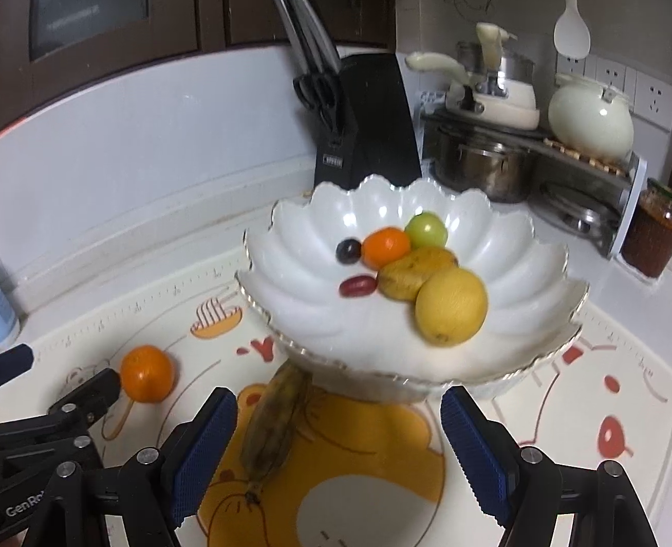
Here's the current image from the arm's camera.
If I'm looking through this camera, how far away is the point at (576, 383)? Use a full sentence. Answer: The point at (576, 383) lies at roughly 19.8 centimetres from the camera.
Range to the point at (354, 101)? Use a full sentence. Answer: The point at (354, 101) lies at roughly 35.8 centimetres from the camera.
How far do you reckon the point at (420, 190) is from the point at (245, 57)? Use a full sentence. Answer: A straight line from the point at (420, 190) to the point at (245, 57) would be 30.4 centimetres long.
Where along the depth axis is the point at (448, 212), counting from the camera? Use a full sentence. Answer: The distance between the lens and the point at (448, 212) is 34.4 centimetres.
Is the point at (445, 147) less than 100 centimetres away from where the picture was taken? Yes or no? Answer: yes
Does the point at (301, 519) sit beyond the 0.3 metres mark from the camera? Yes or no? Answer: no
